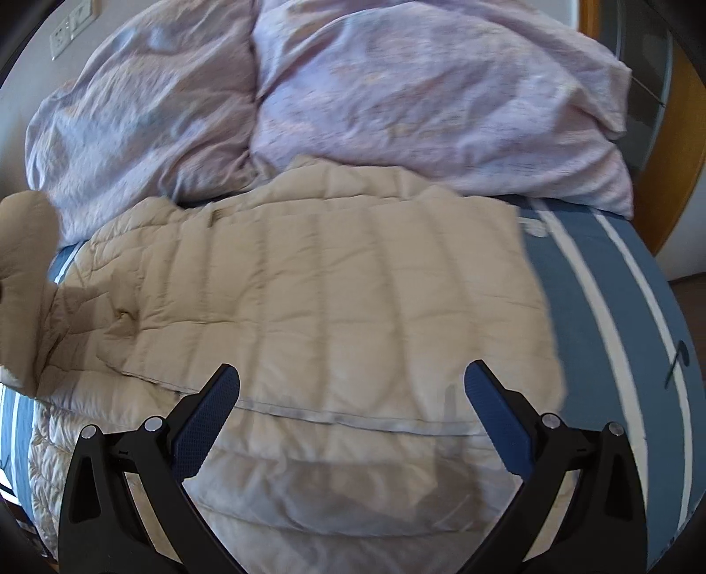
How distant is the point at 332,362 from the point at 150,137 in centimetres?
37.4

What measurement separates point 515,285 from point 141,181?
434 mm

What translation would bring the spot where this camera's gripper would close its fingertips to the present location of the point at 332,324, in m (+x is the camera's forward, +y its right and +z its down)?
(0.031, -0.013, -0.014)

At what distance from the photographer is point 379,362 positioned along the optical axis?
141 millimetres

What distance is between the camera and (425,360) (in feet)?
0.45

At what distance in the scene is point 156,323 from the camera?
0.597 feet

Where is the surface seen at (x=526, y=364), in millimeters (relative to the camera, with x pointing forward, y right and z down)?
(126, 98, 44)

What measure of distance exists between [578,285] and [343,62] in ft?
1.07

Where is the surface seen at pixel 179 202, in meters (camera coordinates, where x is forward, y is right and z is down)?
(0.307, -0.238, -0.116)

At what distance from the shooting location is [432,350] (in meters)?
0.14

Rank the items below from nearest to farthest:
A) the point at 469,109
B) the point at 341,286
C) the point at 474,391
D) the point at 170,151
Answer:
the point at 474,391 < the point at 341,286 < the point at 469,109 < the point at 170,151

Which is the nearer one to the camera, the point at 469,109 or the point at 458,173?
the point at 469,109

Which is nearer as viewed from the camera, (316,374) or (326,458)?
(326,458)

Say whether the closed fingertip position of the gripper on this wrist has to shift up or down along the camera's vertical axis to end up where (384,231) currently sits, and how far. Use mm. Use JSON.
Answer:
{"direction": "up", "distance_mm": 78}

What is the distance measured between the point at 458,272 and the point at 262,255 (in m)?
0.15

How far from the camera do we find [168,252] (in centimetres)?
22.9

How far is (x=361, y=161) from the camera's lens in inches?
10.77

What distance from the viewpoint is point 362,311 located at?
161 millimetres

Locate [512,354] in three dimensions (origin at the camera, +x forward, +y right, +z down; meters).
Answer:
(0.130, 0.089, 0.038)

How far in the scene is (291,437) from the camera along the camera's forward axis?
12.9cm

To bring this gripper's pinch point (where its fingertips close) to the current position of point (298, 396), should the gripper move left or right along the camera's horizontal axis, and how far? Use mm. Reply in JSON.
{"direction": "left", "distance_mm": 32}

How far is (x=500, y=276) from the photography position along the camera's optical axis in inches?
6.13

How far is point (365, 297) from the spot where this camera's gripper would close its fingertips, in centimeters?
4.9

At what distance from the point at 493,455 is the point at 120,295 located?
0.993 ft

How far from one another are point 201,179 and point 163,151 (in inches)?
3.13

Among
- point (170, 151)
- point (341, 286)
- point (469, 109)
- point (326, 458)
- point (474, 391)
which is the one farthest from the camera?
point (170, 151)

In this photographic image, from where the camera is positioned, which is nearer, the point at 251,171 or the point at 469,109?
the point at 469,109
